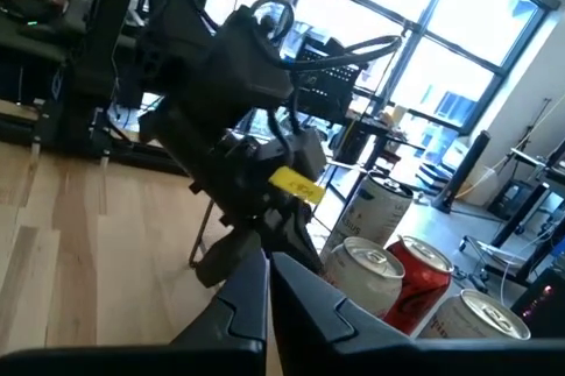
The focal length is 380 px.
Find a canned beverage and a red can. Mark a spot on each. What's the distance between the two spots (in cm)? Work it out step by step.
Canned beverage: at (472, 317), depth ≈ 29.3 cm
Red can: at (428, 268), depth ≈ 34.2 cm
Offset in the image plane ≈ 3.2 cm
Depth offset = 34.2 - 29.3 = 4.9 cm
Total distance = sqrt(offset in the image plane^2 + depth offset^2) = sqrt(3.2^2 + 4.9^2) = 5.9 cm
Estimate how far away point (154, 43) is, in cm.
32.1
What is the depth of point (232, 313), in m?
0.067
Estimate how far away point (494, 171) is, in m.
4.918
